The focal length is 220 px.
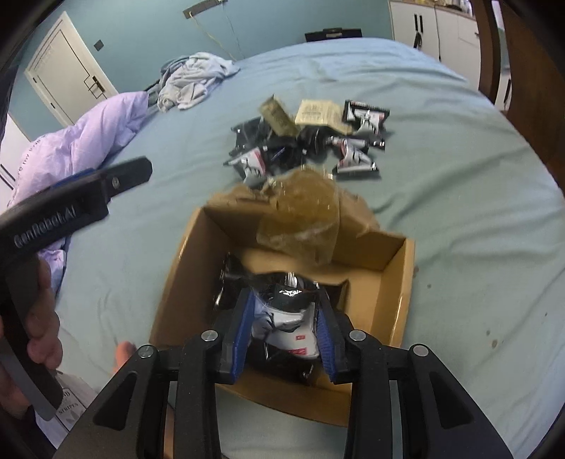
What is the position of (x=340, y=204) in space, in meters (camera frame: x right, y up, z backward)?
(0.039, 0.023, -0.142)

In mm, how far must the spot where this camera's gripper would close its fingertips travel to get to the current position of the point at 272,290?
8

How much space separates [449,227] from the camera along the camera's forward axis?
7.13 inches

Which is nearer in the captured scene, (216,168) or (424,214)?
(424,214)

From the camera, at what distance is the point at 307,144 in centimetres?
27.0

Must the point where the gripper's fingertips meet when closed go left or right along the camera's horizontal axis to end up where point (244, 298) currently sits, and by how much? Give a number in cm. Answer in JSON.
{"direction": "left", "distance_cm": 2.0}

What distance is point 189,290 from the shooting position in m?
0.19

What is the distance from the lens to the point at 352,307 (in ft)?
0.58

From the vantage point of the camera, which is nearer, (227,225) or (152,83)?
(227,225)

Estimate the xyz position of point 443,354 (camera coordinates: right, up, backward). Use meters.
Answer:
(0.141, -0.100, -0.131)

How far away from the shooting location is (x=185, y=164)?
1.151 ft

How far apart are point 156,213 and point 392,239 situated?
0.32m

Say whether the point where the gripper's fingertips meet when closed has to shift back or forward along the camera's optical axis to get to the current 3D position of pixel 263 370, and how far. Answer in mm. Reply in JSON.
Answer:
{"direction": "forward", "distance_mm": 33}

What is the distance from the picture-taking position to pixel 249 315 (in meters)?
0.10

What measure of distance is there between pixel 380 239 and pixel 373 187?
10.8 centimetres

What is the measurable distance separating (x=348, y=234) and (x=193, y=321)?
0.16 metres

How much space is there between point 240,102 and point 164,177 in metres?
0.24

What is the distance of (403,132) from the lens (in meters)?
0.26

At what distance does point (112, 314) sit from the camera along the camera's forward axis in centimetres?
24.2

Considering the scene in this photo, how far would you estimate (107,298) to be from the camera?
259 millimetres

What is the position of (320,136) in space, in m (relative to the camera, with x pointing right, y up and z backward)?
(0.051, 0.136, -0.264)

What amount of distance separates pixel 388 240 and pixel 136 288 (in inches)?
11.93

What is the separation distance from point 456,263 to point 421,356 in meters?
0.16

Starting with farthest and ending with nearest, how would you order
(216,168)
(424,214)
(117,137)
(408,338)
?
(117,137) > (216,168) > (424,214) > (408,338)

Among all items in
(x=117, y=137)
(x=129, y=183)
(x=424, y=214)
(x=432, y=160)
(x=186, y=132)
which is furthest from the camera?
(x=117, y=137)

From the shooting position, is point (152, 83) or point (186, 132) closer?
point (186, 132)

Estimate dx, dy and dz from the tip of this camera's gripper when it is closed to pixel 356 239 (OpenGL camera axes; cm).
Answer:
(5.4, 3.7, -2.5)
